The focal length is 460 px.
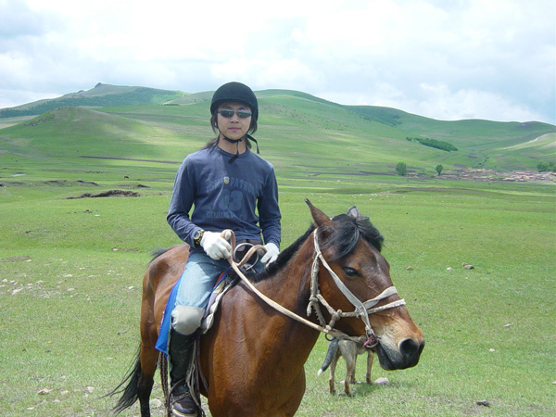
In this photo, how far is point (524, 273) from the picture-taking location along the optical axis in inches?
623

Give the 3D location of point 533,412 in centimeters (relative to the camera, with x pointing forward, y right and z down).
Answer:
(654, 364, 292)

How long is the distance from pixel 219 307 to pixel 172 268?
4.70 feet

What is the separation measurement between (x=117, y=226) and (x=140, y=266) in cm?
598

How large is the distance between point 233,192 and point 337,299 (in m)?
1.75

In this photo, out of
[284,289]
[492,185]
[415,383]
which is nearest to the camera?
[284,289]

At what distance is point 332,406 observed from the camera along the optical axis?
688 centimetres

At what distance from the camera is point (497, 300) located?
44.0ft

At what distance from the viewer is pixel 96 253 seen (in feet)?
60.6

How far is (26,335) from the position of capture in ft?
33.7

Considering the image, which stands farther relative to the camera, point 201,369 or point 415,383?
point 415,383

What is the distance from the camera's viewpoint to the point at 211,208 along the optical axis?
183 inches

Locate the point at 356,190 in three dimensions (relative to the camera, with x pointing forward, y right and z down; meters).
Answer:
(47.91, 8.19, -1.89)

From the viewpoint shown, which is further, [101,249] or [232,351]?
[101,249]

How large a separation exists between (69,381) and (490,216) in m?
23.7

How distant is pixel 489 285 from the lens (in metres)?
14.6

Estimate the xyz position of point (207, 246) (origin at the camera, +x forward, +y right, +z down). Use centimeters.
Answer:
(416, -64, 34)

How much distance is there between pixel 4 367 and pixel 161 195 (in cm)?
2545

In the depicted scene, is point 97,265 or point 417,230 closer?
point 97,265

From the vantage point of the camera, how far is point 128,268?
16.0 metres

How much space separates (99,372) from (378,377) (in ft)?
16.4

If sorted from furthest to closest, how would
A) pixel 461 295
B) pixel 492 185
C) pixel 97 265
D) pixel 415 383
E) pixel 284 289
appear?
1. pixel 492 185
2. pixel 97 265
3. pixel 461 295
4. pixel 415 383
5. pixel 284 289

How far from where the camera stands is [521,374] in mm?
8656
